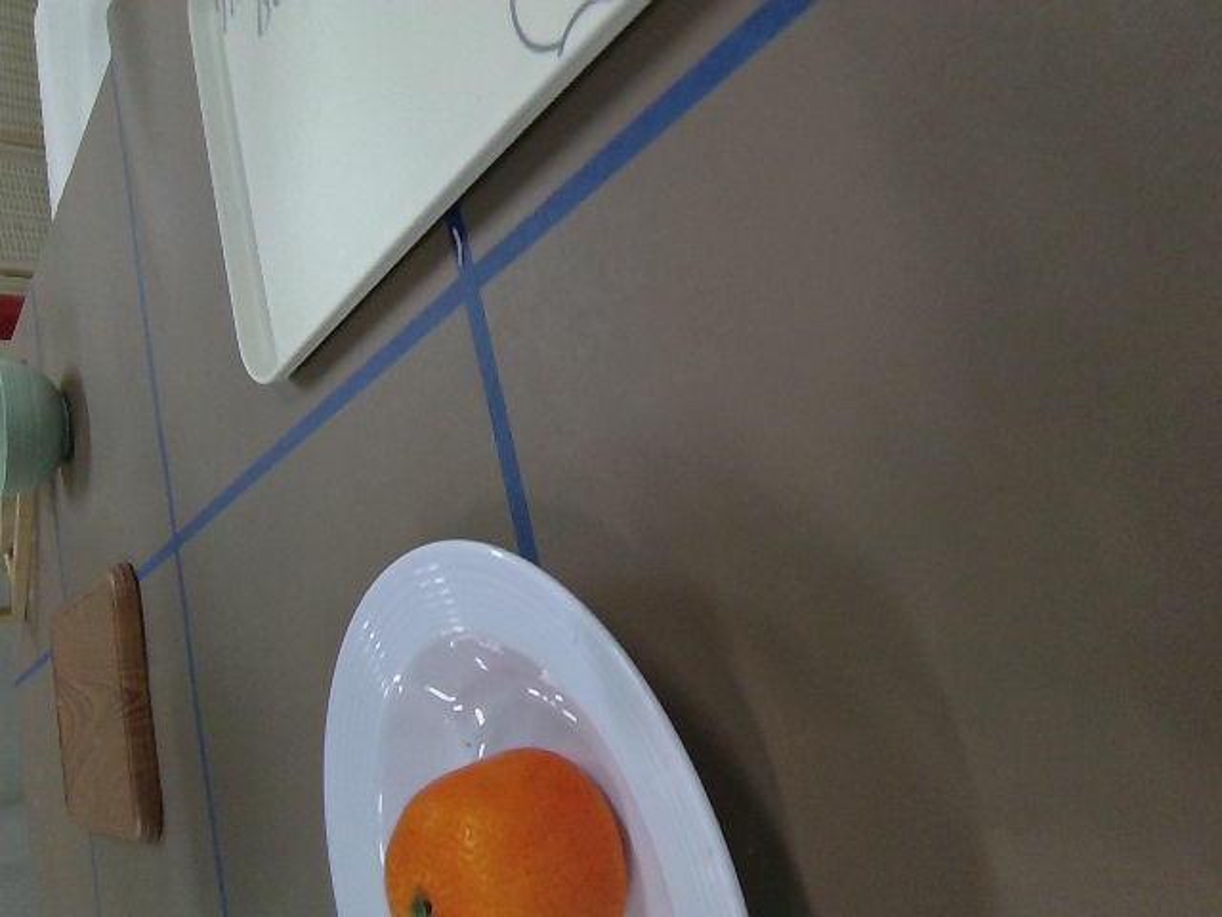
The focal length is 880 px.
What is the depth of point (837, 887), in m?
0.217
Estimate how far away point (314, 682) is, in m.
0.450
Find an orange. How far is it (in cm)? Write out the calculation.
Position in the image: (510, 835)
Opposite edges: (394, 832), (619, 832)
Apparent span = 619 − 394 = 225 px
True span ≈ 6.2 cm
Distance = focal length × true span / apparent span = 880 × 6.2 / 225 = 24.2 cm
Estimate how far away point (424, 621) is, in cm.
30.0
